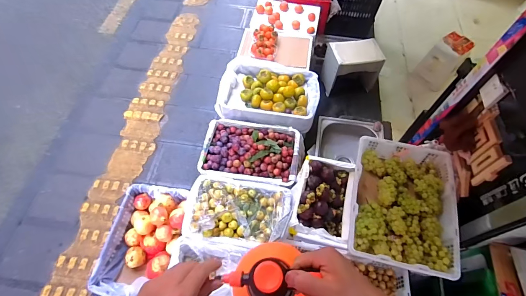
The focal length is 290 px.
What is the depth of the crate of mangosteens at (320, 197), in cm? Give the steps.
Endpoints: (325, 158), (316, 244)
Physical span ≈ 37.3 cm
Span in pixels = sqrt((325 - 316)^2 + (244 - 158)^2) = 86 px
Depth = focal length * physical span / span in pixels = 290 * 37.3 / 86 = 125.8 cm
